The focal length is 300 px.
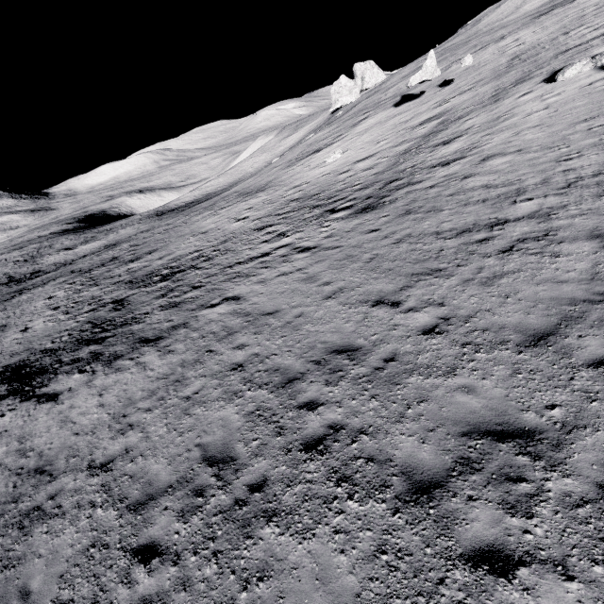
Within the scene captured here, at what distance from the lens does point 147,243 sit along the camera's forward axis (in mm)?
35906

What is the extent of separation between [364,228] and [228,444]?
11.6 meters

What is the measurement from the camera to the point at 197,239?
27.9m

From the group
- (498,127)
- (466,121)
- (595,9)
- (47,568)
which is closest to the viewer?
(47,568)

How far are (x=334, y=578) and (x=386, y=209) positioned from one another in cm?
1506

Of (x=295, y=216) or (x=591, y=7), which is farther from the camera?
(x=591, y=7)

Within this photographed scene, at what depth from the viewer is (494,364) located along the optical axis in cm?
632

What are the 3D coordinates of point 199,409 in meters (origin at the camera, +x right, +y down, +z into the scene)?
(-2.90, 3.04, 8.56)

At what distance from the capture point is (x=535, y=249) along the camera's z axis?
884 cm

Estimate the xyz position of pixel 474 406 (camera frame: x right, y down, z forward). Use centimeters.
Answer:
(328, 199, 576)

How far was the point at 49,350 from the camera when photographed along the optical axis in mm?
16797

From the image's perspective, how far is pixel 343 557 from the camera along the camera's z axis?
179 inches

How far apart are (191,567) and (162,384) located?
6094 millimetres

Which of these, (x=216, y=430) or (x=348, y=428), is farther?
(x=216, y=430)

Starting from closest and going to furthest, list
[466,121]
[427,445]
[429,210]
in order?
[427,445]
[429,210]
[466,121]

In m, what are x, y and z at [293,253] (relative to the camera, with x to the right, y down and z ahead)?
(-0.43, -2.58, 16.02)

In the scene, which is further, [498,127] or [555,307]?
[498,127]

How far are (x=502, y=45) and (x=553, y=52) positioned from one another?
42.8 ft

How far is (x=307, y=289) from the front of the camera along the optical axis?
12.3m

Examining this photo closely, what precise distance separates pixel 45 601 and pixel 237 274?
519 inches

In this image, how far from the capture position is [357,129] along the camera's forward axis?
115 ft

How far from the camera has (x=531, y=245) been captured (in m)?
9.04

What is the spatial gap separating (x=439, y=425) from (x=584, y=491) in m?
2.03
